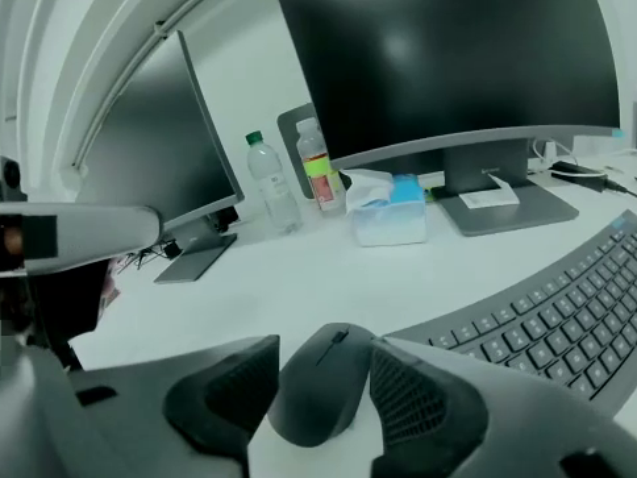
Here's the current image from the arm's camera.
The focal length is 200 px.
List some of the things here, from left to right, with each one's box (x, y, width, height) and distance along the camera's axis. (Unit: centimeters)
- clear plastic bottle: [246, 132, 55, 102], 35.5 cm
- black computer mouse: [268, 324, 106, 122], 12.2 cm
- clear plastic bottle: [296, 117, 49, 99], 39.4 cm
- blue tissue pack: [351, 175, 75, 71], 25.5 cm

